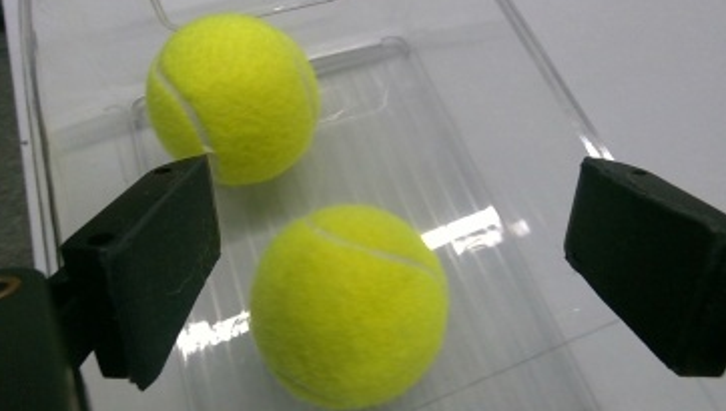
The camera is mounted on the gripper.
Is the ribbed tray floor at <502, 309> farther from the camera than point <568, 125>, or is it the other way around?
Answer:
Point <568, 125>.
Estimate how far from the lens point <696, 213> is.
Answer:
Roughly 7.1 cm.
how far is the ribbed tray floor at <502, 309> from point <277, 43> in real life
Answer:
Roughly 14.1 cm.
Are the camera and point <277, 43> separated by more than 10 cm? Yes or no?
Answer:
Yes.
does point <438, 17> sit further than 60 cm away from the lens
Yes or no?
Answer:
No.
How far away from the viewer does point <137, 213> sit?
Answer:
Roughly 7.5 cm.
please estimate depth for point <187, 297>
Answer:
Roughly 8.6 cm.
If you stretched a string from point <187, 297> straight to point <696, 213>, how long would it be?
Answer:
Roughly 9.3 cm.
